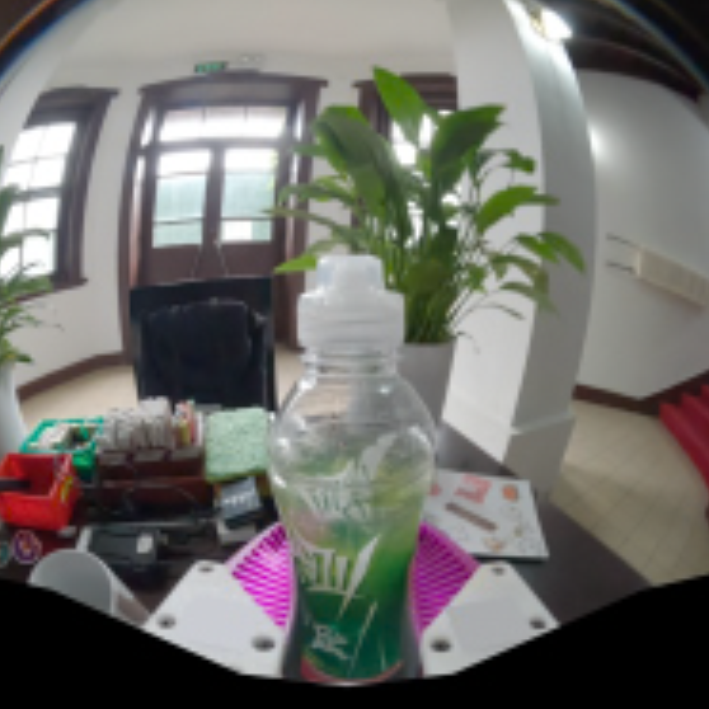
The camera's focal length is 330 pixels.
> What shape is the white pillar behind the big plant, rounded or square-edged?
Square-edged
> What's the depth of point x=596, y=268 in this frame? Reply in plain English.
Close to 2.25 meters.
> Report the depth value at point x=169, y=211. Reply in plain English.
Estimated at 2.96 meters.
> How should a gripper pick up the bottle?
Grip it gently around the body, keeping it upright.
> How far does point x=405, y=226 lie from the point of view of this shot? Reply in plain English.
Point x=405, y=226 sits about 0.43 meters away.
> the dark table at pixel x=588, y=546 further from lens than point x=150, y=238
no
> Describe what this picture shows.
A clear bottle with a green label stands in front of the camera at a dark table cluttered with small items, with a black chair, leafy plants, windows and a door in the room behind.
